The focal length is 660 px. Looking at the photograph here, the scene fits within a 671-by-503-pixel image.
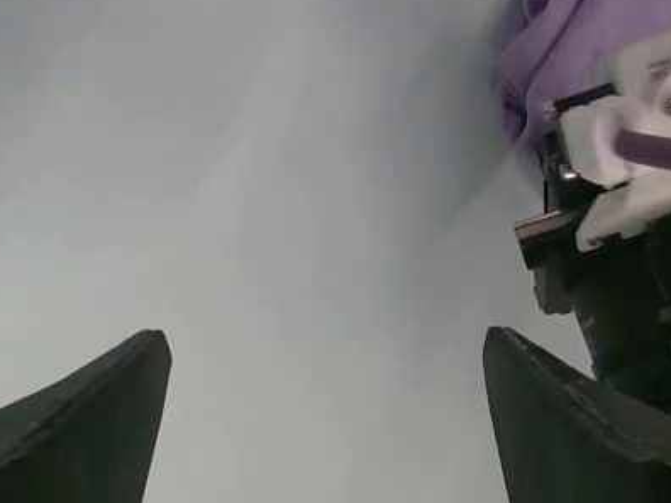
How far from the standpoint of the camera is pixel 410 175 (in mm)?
315

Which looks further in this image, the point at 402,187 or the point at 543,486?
the point at 402,187

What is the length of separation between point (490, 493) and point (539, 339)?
0.118m

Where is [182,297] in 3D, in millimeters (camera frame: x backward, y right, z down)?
(-278, -65, 19)

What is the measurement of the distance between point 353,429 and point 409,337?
0.193 feet

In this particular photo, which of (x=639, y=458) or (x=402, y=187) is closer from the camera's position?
(x=639, y=458)

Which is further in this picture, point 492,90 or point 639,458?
point 492,90

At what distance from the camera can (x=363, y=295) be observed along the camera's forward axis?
1.074ft

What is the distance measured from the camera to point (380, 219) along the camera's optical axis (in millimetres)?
315

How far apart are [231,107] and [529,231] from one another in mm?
122

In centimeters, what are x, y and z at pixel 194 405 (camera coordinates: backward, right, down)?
(-30.3, -6.5, 7.1)

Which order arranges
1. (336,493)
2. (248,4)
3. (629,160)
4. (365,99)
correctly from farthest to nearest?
1. (336,493)
2. (365,99)
3. (248,4)
4. (629,160)

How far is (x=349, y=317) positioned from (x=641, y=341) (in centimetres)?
14.6

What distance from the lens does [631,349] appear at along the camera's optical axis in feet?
0.717

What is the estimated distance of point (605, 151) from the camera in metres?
0.169

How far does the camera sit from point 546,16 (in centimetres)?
30.0

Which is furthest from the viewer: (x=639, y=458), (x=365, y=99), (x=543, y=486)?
(x=365, y=99)

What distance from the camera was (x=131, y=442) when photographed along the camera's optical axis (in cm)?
12.3

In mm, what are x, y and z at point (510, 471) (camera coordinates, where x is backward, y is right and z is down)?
(-132, 35, 44)

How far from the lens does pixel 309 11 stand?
10.29 inches

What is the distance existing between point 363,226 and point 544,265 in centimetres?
9.4

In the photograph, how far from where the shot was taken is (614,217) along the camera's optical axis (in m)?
0.203
